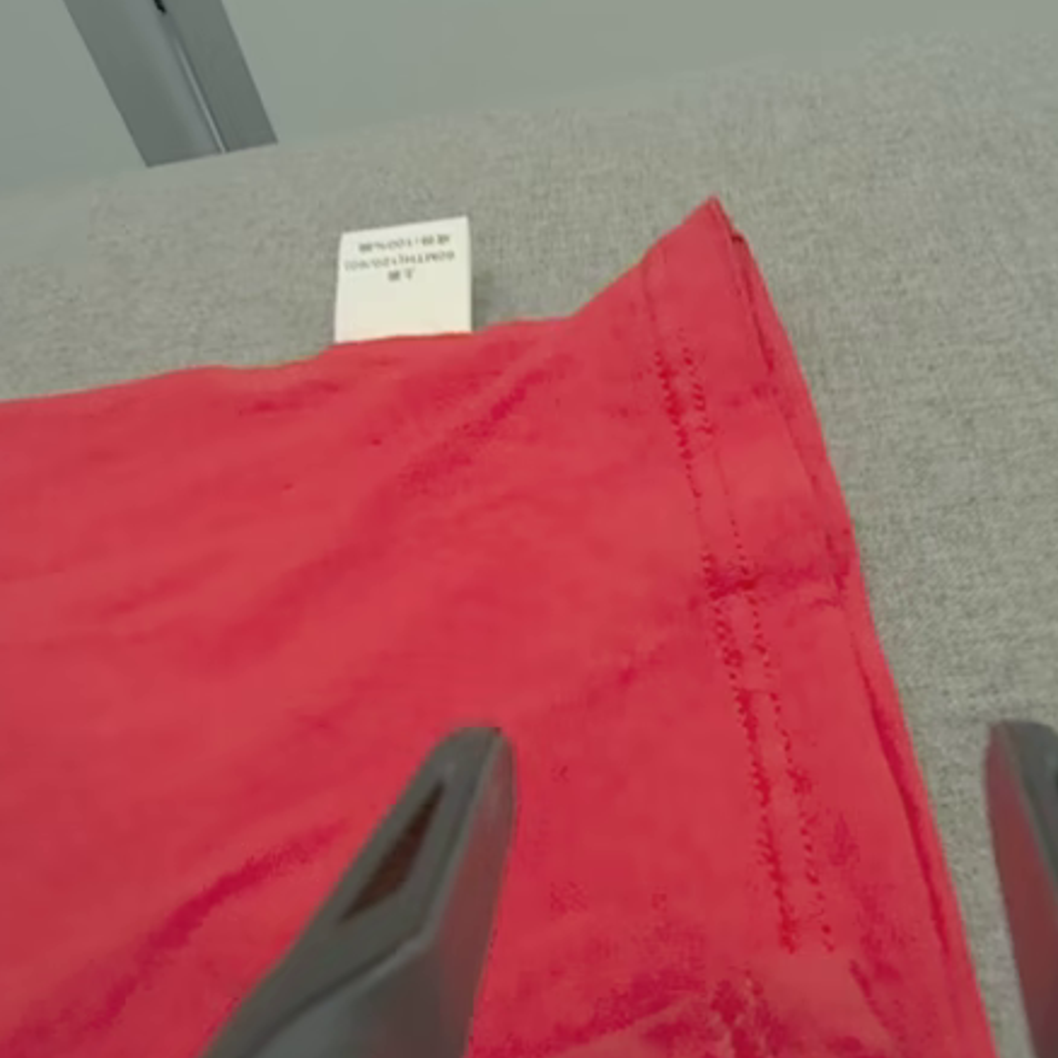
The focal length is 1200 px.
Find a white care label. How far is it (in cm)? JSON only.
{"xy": [399, 262], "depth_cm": 24.3}
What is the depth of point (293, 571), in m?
0.19
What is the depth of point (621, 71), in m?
0.63
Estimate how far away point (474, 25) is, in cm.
61.5
